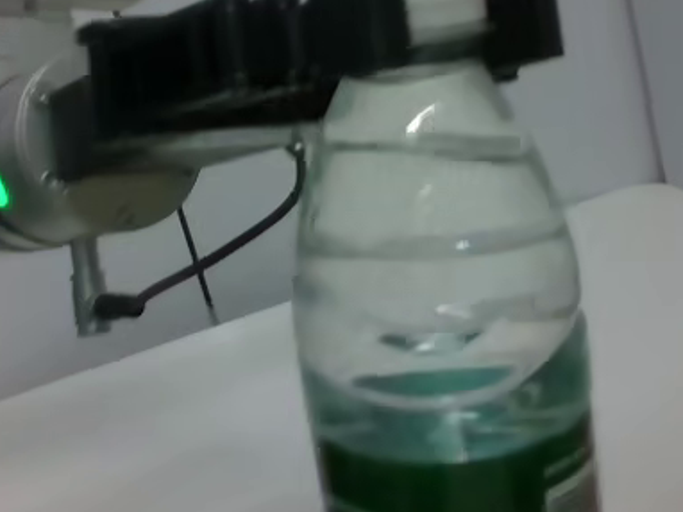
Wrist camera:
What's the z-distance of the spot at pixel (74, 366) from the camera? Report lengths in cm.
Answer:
Roughly 77.0 cm.
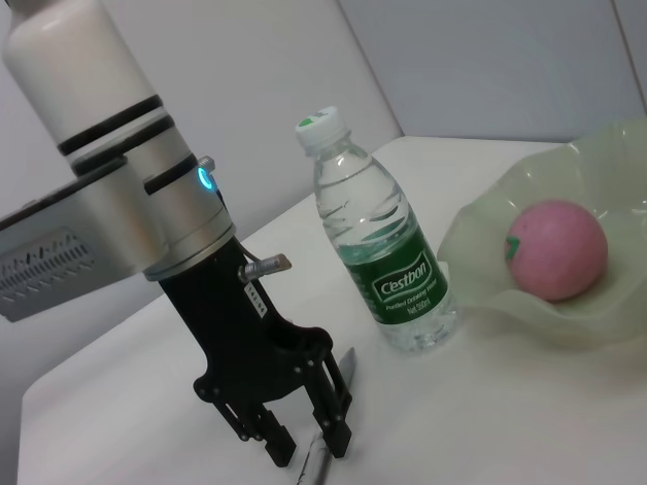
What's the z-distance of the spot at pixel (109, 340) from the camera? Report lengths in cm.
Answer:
Roughly 76.7 cm.
